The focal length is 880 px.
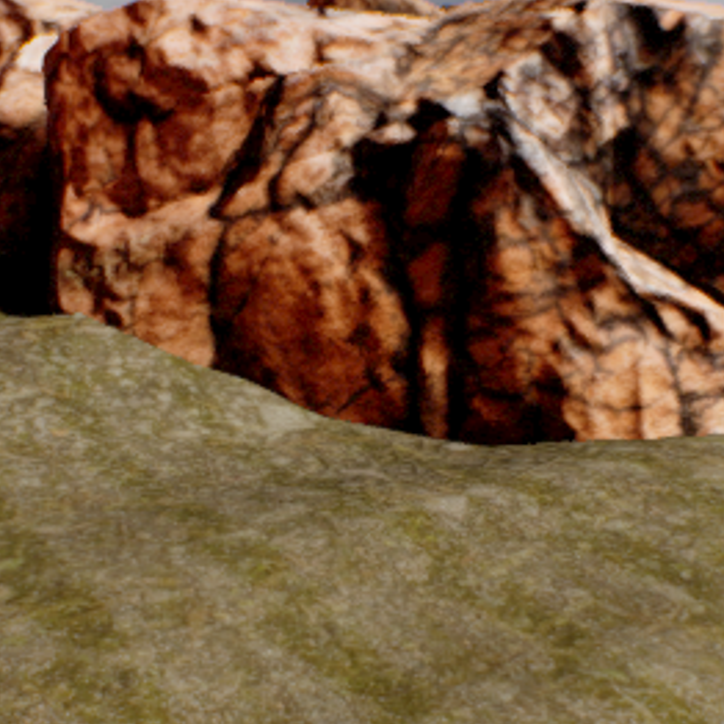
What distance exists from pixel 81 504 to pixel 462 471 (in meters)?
8.21

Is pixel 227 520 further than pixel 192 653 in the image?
Yes

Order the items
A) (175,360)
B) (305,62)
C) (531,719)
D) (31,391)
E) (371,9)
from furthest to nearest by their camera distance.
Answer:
(371,9)
(305,62)
(175,360)
(31,391)
(531,719)

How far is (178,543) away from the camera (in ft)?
49.8

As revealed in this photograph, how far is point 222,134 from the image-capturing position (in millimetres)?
28001

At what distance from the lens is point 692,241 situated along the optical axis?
24487 millimetres

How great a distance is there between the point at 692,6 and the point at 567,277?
11960mm

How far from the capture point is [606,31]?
26382 mm

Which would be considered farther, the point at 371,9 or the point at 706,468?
the point at 371,9

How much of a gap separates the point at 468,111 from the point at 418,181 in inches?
94.4

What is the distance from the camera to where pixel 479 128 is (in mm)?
24157

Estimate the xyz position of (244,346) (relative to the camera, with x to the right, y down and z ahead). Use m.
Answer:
(-3.38, -0.36, 25.71)

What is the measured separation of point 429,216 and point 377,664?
14746 millimetres

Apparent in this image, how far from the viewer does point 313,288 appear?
82.1 ft

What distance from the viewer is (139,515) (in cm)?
1657

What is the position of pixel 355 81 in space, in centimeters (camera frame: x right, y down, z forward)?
(-19, -817, 2689)

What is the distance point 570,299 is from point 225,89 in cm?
1284

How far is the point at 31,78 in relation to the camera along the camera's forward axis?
123 ft

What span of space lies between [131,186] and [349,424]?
11297 millimetres

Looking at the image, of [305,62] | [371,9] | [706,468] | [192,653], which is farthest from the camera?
[371,9]

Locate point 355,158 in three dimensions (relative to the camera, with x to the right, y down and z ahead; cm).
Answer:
(-18, -558, 2527)

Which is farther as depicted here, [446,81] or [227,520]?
[446,81]

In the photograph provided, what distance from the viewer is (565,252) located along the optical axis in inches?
906
